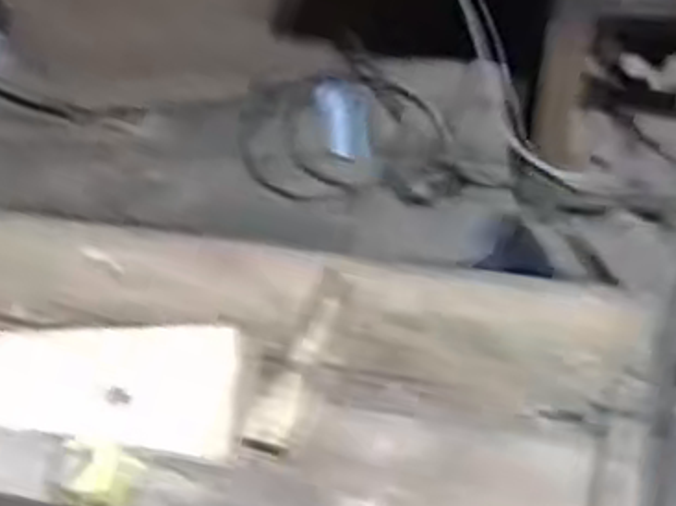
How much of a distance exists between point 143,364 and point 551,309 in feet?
0.906

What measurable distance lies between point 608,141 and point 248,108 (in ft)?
2.650

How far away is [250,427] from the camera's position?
78.5cm

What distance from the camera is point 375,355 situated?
85.8 centimetres

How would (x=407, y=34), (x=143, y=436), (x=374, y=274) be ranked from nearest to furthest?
1. (x=143, y=436)
2. (x=374, y=274)
3. (x=407, y=34)

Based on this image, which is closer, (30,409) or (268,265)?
(30,409)

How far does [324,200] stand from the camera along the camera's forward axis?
2.373m

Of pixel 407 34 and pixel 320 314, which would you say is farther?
pixel 407 34

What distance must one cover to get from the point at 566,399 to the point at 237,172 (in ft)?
5.293

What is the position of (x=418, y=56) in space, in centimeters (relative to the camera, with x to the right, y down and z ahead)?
(16.2, -39.7, 258.8)

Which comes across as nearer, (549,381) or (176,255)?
(549,381)

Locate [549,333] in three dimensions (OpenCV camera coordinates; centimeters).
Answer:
(14.2, 5.5, 84.5)

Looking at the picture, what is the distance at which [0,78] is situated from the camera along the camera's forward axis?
2778 millimetres

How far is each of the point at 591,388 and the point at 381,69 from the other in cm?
188.5

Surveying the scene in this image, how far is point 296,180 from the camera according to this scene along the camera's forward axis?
237.2cm

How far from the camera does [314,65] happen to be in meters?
2.648

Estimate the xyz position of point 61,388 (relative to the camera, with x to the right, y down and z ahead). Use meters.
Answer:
(-0.180, 0.088, 0.805)

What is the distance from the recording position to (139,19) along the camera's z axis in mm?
2609

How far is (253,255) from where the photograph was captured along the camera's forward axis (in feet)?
2.996

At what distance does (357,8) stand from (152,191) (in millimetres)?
587

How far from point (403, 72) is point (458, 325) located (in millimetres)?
1792

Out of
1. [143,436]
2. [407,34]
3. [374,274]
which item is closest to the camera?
[143,436]

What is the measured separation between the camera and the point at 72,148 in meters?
2.755
